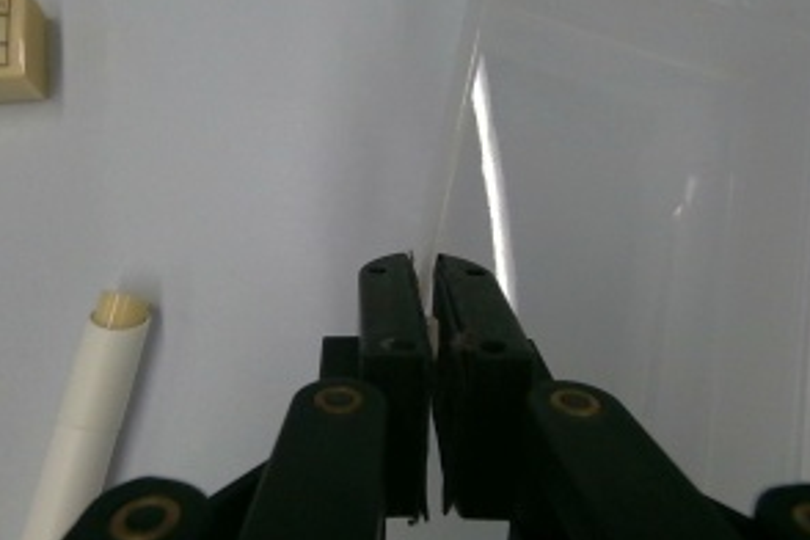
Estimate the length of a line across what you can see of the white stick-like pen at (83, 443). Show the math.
Real size ~ 1.3 cm
Opposite edges: (54, 434), (114, 453)
Size in the image = sqrt((114 - 54)**2 + (453 - 434)**2) = 63 px
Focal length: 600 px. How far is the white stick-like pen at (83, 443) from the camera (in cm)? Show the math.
Depth = focal length * real size / size in the image = 600 * 1.3 / 63 = 12.4 cm
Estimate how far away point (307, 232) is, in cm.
14.2
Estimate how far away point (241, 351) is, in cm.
13.7
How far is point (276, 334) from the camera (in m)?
0.138
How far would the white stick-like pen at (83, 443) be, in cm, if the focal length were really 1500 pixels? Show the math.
Depth = focal length * real size / size in the image = 1500 * 1.3 / 63 = 31.0 cm
